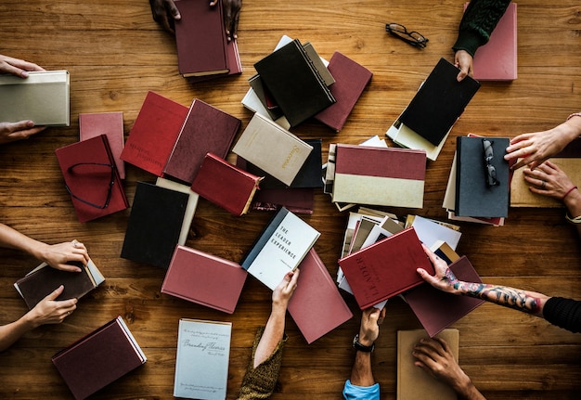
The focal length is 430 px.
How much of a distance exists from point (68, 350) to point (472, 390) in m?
1.58

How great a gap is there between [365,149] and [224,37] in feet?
2.20

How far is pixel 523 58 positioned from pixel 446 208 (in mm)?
678

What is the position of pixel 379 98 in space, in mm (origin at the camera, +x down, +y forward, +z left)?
(-400, 1711, -350)

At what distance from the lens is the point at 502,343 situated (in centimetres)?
176

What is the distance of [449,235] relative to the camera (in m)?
1.67

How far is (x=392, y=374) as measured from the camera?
1756 mm

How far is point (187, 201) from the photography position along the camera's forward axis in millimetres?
1654

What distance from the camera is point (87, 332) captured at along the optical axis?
1.74 metres

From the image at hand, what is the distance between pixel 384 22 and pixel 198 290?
127 cm

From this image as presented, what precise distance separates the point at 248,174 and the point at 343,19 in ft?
2.37

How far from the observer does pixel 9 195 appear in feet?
5.68

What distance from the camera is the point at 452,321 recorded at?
5.27ft

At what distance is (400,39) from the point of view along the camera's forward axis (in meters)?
1.70

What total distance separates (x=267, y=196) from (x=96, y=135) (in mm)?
714

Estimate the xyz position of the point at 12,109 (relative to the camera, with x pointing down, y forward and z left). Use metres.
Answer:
(-0.34, 1.64, 1.05)

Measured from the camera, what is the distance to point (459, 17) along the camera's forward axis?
1703mm

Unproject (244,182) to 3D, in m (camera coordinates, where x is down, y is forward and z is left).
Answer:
(-0.06, 1.57, 0.17)
